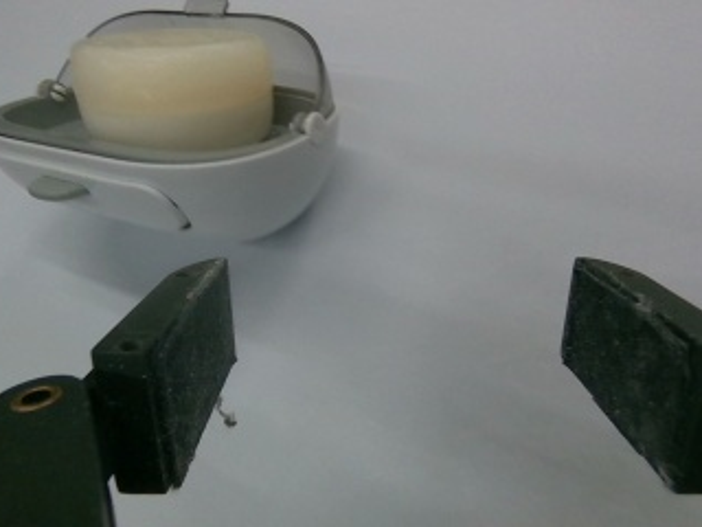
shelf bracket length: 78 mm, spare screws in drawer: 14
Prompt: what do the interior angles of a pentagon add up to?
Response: 540 degrees

Prompt: From this vantage point, how far off is the holder located at 227,198? In centimeters, please. Leave out the unit.
Response: 14.6

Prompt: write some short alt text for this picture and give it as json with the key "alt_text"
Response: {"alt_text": "a cream-coloured bar that looks like soap in an open white and grey dish, with two dark gripper jaws in front"}

Prompt: what is distance between the spot at pixel 38,268 and the block located at 170,77
In centimeters, please. Leave out the unit.
Response: 12.5

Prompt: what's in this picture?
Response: a white and grey dish with its lid up holding a thick cream-coloured piece that looks like soap, on a pale surface with two dark gripper jaws in the foreground.

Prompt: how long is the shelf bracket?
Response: 78 mm

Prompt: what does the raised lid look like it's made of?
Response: it looks like it's made of smoky see-through plastic.

